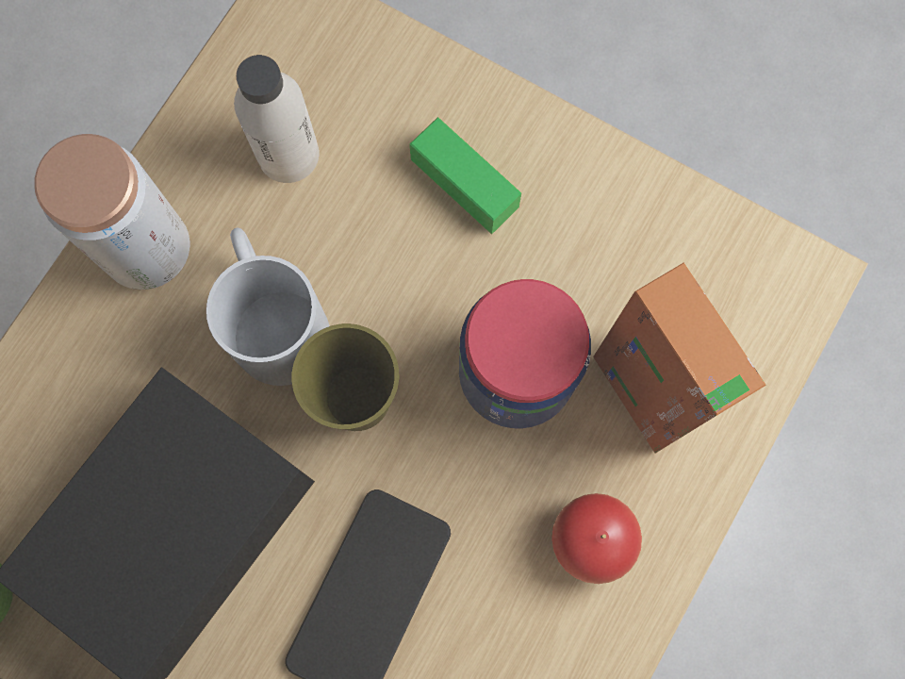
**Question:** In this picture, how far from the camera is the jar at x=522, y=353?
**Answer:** About 71.1 cm

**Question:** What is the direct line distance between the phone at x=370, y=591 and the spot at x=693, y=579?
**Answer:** About 23.7 cm

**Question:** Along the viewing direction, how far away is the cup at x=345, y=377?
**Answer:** About 82.3 cm

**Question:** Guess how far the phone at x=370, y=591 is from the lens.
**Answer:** About 78.5 cm

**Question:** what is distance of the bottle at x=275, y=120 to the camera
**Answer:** About 75.8 cm

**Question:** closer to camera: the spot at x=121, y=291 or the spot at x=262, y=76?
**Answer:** The spot at x=262, y=76

